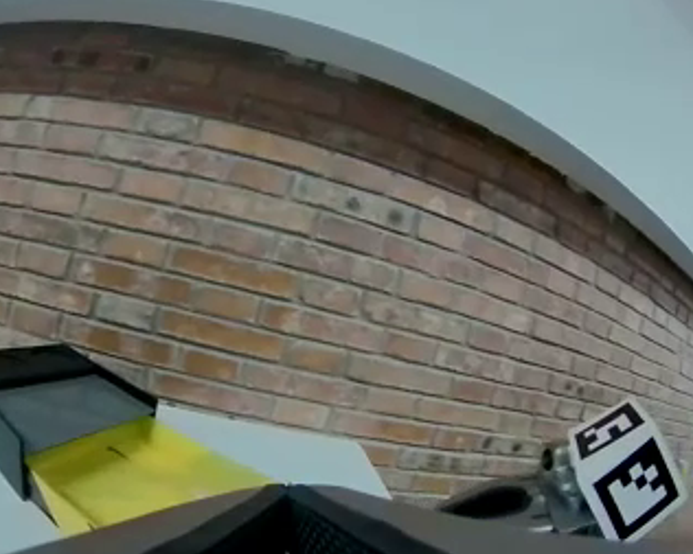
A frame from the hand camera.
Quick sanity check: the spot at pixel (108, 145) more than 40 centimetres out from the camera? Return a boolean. true
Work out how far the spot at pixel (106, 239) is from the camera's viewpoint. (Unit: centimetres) The camera is 49.3 centimetres from the spot at pixel (106, 239).
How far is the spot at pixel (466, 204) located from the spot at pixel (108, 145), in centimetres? The distance is about 69.6 centimetres.
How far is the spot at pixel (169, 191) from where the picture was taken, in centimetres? Estimated at 52.6 centimetres.
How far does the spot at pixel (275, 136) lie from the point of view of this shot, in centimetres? Roughly 57.8 centimetres.
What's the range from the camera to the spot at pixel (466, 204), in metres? Estimated at 0.687 metres.
